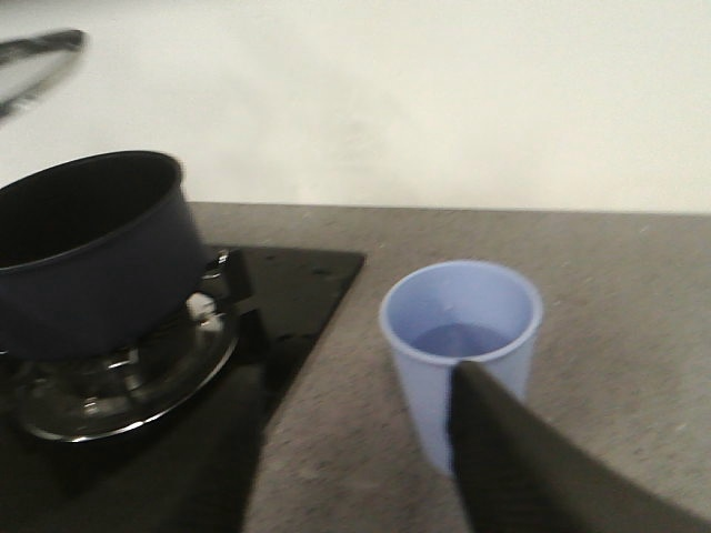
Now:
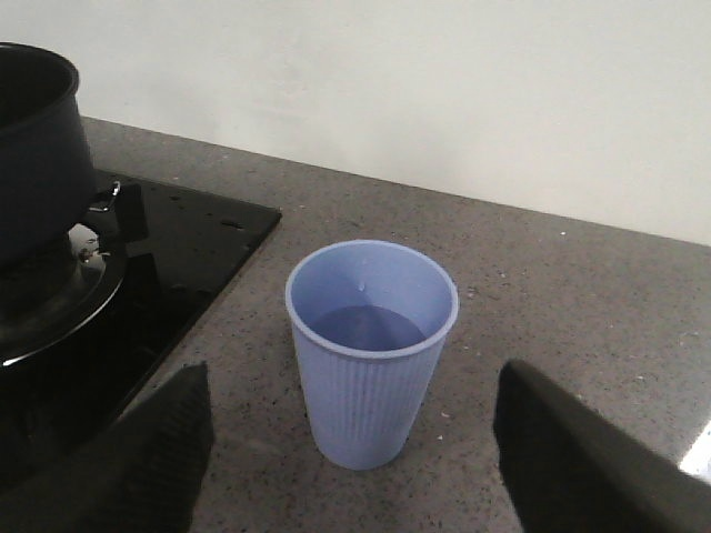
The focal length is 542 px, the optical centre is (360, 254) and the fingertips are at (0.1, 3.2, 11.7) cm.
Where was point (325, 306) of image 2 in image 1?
[418, 328]
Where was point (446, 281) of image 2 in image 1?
[524, 287]
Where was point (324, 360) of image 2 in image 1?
[425, 373]
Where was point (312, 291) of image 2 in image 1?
[405, 315]
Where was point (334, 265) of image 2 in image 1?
[420, 289]
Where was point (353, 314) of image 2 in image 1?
[445, 333]
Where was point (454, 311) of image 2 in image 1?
[537, 314]
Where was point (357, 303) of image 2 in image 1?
[446, 322]
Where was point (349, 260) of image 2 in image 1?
[433, 283]
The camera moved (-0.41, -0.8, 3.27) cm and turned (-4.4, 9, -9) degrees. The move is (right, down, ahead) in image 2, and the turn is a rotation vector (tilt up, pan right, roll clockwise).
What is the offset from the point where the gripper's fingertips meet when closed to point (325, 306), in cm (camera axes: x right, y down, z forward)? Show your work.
Same point in image 1: (418, 328)
Lens distortion: small
Without the rotation = (418, 328) rotated by (4.4, -9, 9) degrees = (324, 287)
Parallax in y = 287 - 306 = -19 px
Pixels from centre = 287 - 254 = 33 px
Depth = (focal length × move down - pixels from centre × move ahead) / parallax = (542 × (-0.8) - 33 × 3.27) / (-19) = (-433.6 - 107.91) / (-19) = -541.51 / (-19) = 28.5 cm
Right of the camera = (x - centre x) × depth / focal length = (325 - 360) × 28.5 / 542 = -1.8 cm
Down from the camera = (y - centre y) × depth / focal length = (306 - 254) × 28.5 / 542 = 2.7 cm
Offset = (right, down, depth) - fingertips = (-1.8, 2.7, 28.5) - (0.1, 3.2, 11.7) = (-1.9, -0.5, 16.8) cm
Is that point where the fingertips would close? no
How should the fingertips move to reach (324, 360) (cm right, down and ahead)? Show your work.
Same point in image 1: (425, 373)
Lens distortion: small
Without the rotation = (425, 373) rotated by (4.4, -9, 9) degrees = (324, 332)
Parallax in y = 332 - 360 = -28 px
Pixels from centre = 332 - 254 = 78 px
Depth = (focal length × move down - pixels from centre × move ahead) / parallax = (542 × (-0.8) - 78 × 3.27) / (-28) = (-433.6 - 255.06) / (-28) = -688.66 / (-28) = 24.6 cm
Right of the camera = (x - centre x) × depth / focal length = (324 - 360) × 24.6 / 542 = -1.6 cm
Down from the camera = (y - centre y) × depth / focal length = (360 - 254) × 24.6 / 542 = 4.8 cm
Offset = (right, down, depth) - fingertips = (-1.6, 4.8, 24.6) - (0.1, 3.2, 11.7) = (-1.7, 1.6, 12.9) cm
Is that point where the fingertips would close? no
